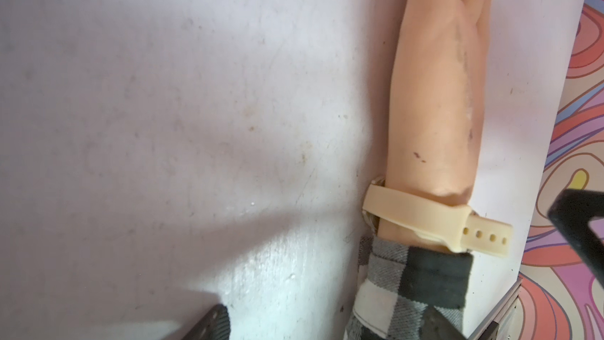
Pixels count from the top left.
How far sideways must you move the gripper to be aligned with the beige strap, in inches?
For the beige strap: 2.2 inches to the right.
if the hand moves 3 inches straight ahead, does it still fall short of the beige strap
Write 1 for yes and 0 for no.
0
